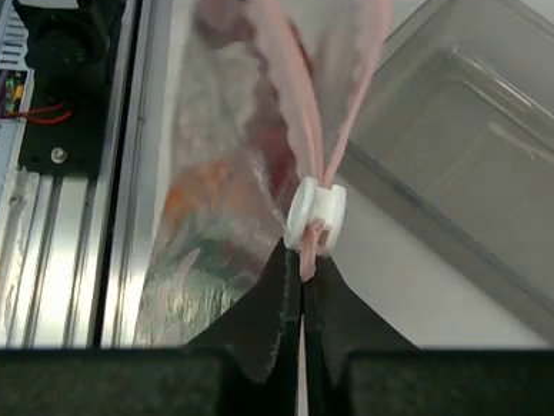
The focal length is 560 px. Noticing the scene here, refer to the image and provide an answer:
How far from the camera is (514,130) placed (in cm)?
63.6

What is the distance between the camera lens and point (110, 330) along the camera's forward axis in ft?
1.557

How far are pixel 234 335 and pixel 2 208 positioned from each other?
47.3 centimetres

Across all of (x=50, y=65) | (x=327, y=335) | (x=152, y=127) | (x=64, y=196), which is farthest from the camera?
(x=152, y=127)

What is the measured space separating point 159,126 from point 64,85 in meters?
0.096

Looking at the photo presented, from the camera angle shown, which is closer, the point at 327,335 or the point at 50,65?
the point at 327,335

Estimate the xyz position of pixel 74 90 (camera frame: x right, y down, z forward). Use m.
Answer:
(-0.185, -0.108, 0.518)

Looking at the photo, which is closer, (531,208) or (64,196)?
(64,196)

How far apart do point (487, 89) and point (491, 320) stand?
282mm

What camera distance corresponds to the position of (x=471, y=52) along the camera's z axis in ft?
2.147

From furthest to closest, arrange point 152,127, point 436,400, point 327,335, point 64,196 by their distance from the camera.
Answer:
point 152,127 > point 64,196 > point 327,335 > point 436,400

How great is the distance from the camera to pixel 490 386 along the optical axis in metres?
0.033

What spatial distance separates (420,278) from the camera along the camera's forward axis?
0.539 metres

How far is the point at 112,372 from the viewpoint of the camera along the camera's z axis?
0.035 metres

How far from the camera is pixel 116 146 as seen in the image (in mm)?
549

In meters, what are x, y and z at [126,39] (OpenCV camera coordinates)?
(-0.162, -0.182, 0.602)

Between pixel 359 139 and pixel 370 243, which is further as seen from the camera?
pixel 359 139

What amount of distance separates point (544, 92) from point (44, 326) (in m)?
0.575

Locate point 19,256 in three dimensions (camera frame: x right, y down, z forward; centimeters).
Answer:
(-21.6, 4.0, 48.3)

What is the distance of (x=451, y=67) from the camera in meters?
0.660

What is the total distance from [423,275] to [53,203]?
1.148 feet

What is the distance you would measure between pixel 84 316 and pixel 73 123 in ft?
0.598

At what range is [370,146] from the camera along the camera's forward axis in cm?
59.2
